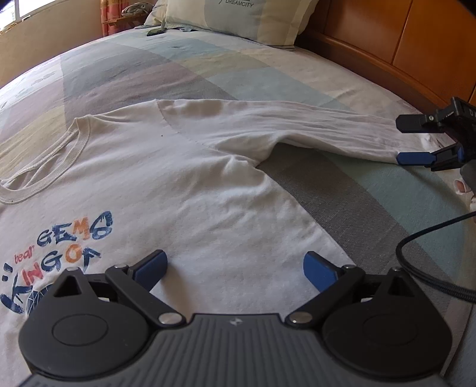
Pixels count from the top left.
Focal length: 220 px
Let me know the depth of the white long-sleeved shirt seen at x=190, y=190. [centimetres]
18.3 cm.
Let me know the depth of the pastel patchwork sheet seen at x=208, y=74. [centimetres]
35.2 cm.
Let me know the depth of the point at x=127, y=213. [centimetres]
16.5 cm.
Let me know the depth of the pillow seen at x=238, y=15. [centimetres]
51.5 cm.
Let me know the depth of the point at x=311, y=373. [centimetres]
3.8 cm.
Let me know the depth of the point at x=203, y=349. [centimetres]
4.7 cm.
